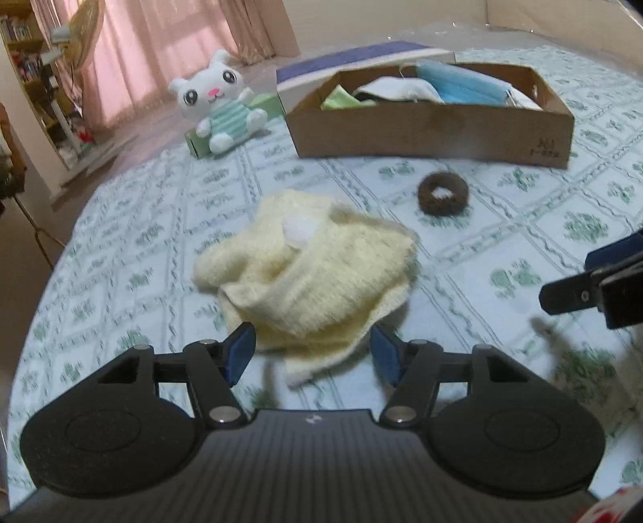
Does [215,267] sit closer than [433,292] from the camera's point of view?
No

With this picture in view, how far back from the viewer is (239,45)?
1569 millimetres

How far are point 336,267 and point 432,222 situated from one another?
118 millimetres

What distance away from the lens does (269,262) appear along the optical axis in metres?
0.182

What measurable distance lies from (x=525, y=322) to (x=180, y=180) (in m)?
0.489

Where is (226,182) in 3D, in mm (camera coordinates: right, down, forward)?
(-118, -98, 387)

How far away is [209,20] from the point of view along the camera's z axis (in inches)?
56.23

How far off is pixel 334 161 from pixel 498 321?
0.263 metres

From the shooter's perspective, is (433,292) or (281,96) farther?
(281,96)

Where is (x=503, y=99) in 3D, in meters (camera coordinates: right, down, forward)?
(0.241, -0.197, 0.285)

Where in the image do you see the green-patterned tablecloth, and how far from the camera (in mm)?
(141,250), 330 mm

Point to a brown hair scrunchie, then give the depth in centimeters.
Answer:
(443, 194), 25.5 centimeters

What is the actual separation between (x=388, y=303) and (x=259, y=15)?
79.62 inches

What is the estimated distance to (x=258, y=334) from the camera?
0.585ft

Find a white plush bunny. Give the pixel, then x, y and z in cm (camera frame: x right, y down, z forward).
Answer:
(219,105), at (-15.8, -25.2, 44.2)

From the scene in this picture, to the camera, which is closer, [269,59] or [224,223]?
[224,223]

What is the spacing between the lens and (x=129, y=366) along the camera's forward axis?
79 mm

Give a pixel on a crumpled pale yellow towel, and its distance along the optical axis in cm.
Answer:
[318, 270], 15.9 cm

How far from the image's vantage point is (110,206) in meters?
0.484

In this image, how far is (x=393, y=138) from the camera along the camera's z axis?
30.8 cm

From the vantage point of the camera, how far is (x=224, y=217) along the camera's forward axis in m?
0.322
